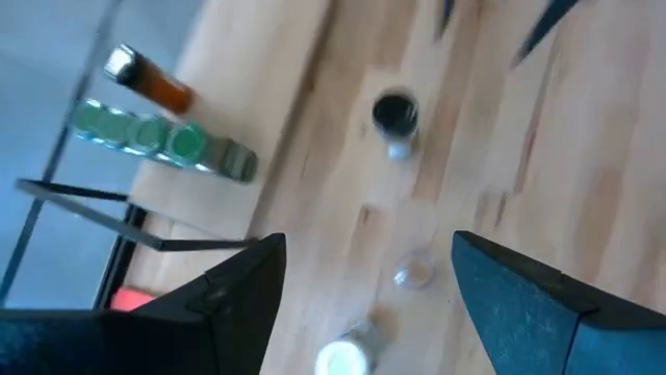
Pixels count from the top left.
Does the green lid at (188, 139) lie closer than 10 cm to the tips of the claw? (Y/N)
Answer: N
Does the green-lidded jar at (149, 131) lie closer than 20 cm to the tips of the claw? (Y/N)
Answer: N
